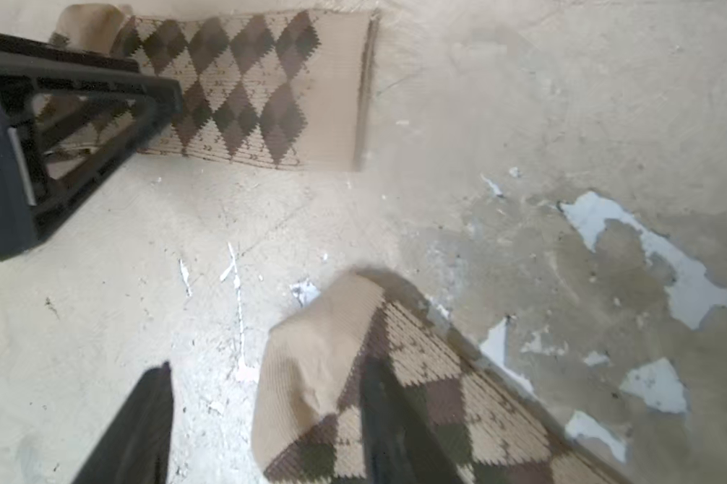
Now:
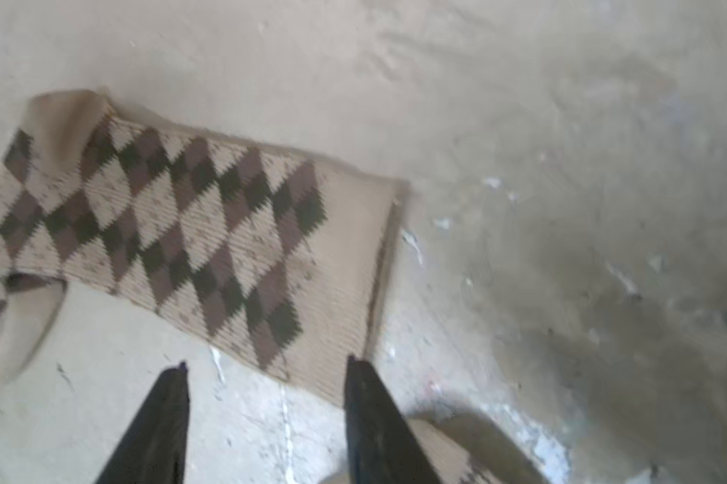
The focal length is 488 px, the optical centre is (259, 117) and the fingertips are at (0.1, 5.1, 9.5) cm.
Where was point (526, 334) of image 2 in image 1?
[423, 231]
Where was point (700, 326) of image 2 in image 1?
[542, 213]
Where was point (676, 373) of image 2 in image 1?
[525, 247]
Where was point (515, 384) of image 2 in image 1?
[414, 269]
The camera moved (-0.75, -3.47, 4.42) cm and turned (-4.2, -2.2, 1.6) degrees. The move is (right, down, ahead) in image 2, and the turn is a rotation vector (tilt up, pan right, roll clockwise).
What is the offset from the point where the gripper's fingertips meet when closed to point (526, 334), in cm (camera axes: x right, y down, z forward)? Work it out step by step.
In image 1: (423, 231)
Lens distortion: small
Corrected for the turn = (423, 231) rotated by (4.2, 2.2, -1.6) degrees = (444, 190)
Shift in y = 190 − 334 = -144 px
Pixels from centre = 190 − 117 = 73 px
Depth = (focal length × move down − pixels from centre × move ahead) ÷ shift = (488 × (-3.47) − 73 × 4.42) ÷ (-144) = (-1693.36 − 322.66) ÷ (-144) = -2016.02 ÷ (-144) = 14.0 cm
Right of the camera ≈ 7.7 cm
Down from the camera ≈ 5.8 cm
Offset = (right, down, depth) − fingertips = (7.7, 5.8, 14.0) − (0.1, 5.1, 9.5) = (7.6, 0.7, 4.5) cm
Between the fingers? no
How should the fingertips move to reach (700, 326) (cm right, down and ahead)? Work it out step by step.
In image 1: (542, 213)
Lens distortion: small
Corrected for the turn = (542, 213) rotated by (4.2, 2.2, -1.6) degrees = (566, 170)
Shift in y = 170 − 326 = -156 px
Pixels from centre = 170 − 117 = 53 px
Depth = (focal length × move down − pixels from centre × move ahead) ÷ shift = (488 × (-3.47) − 53 × 4.42) ÷ (-156) = (-1693.36 − 234.26) ÷ (-156) = -1927.62 ÷ (-156) = 12.4 cm
Right of the camera ≈ 11.3 cm
Down from the camera ≈ 4.9 cm
Offset = (right, down, depth) − fingertips = (11.3, 4.9, 12.4) − (0.1, 5.1, 9.5) = (11.2, -0.2, 2.9) cm
Between the fingers? no
